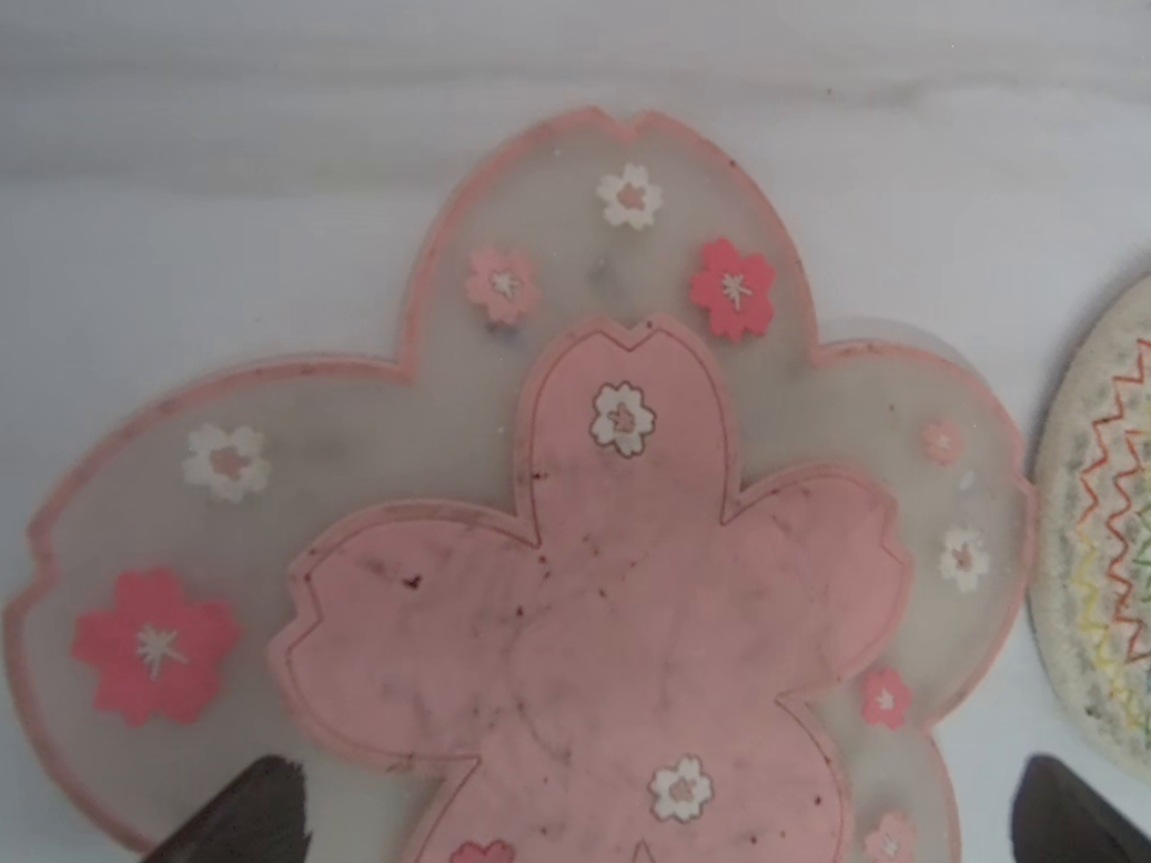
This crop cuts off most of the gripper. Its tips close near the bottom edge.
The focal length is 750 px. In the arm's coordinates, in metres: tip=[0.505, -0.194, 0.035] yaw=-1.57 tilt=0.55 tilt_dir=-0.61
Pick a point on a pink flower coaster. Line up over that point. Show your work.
Pink flower coaster: at (584, 632)
Going straight down, the gripper lands at: (604, 730)
Error right in the image ≈ -0.003 m
Error up in the image ≈ 0.015 m
Image right, in the arm's axes = (cos(yaw), sin(yaw)) = (cos(-1.57), sin(-1.57)) = (0.001, -1.000)
Image up, in the arm's axes = (-sin(yaw), cos(yaw)) = (1.000, 0.001)
Move = error right × image right + error up × image up = -0.003 × (0.001, -1.000) + 0.015 × (1.000, 0.001) = (0.015, 0.003) m
Target = tip + move = (0.505, -0.194) + (0.015, 0.003) = (0.520, -0.191) m
Length of the move = √(0.015² + 0.003²) = 0.015 m
Already lined up (within 0.02 m)? 0.015 < 0.02, so yes
